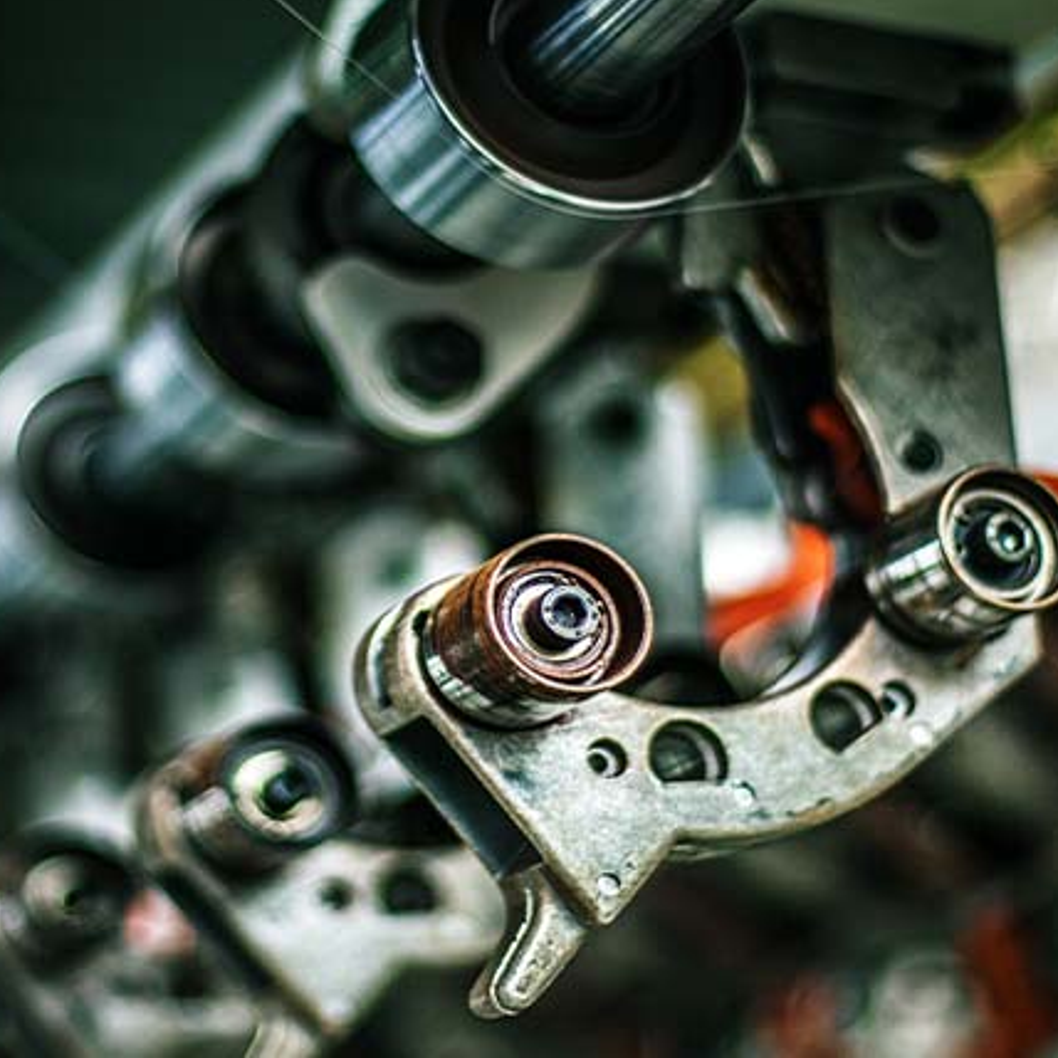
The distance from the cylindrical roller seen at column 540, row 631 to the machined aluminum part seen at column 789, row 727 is 2.4 inches.
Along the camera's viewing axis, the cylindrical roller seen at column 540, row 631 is 18.3 inches out.
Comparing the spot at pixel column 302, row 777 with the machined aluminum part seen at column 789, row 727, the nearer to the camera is the machined aluminum part seen at column 789, row 727.
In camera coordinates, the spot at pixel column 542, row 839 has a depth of 18.5 inches.
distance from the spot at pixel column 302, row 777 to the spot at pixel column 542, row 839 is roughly 5.3 inches
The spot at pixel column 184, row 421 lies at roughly 27.8 inches from the camera.
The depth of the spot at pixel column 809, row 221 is 21.9 inches.
